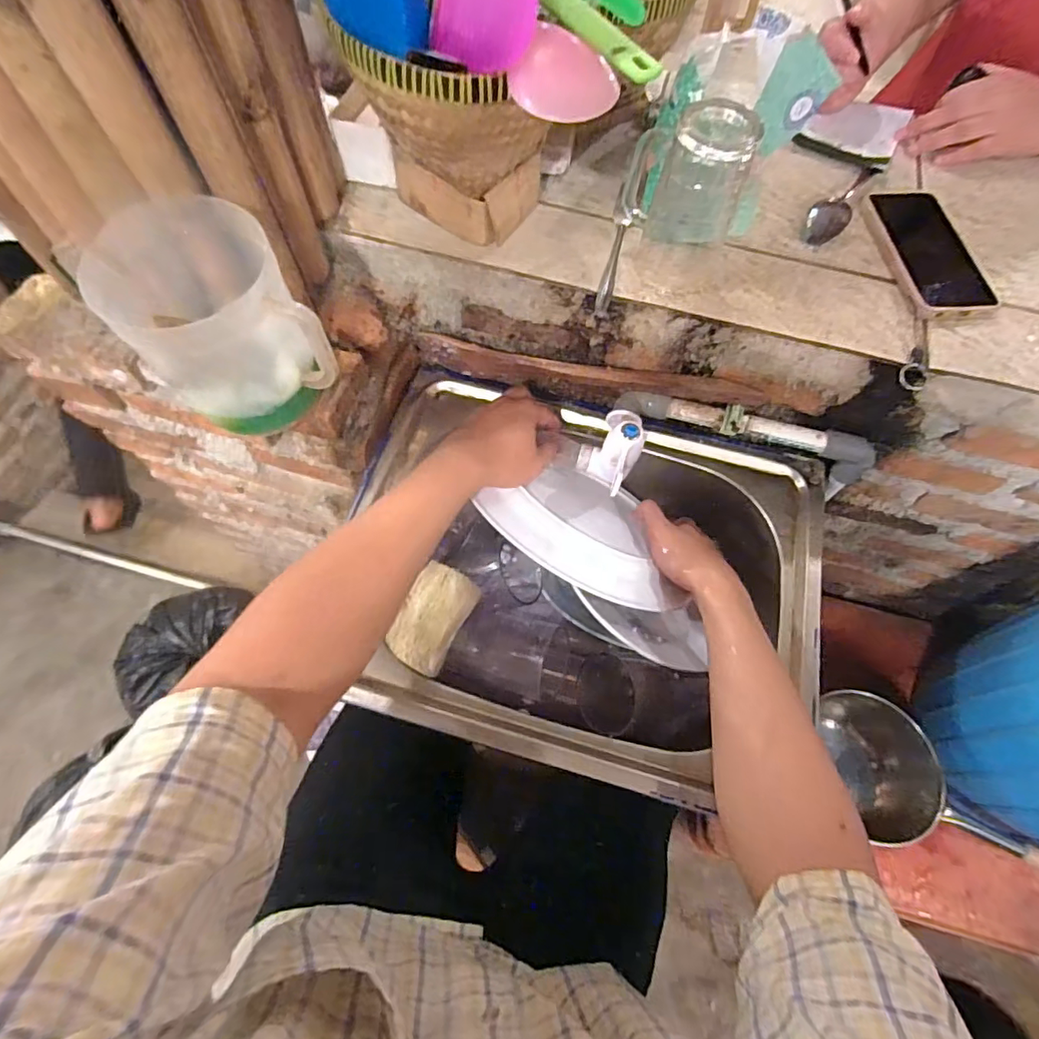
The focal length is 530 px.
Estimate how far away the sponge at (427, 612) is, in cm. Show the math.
Endpoints: (457, 570), (405, 666)
True size ≈ 10.6 cm
Apparent size = √((457 - 405)² + (666 - 570)²) = 109 px
Depth = focal length × true size / apparent size = 530 × 10.6 / 109 = 51.5 cm
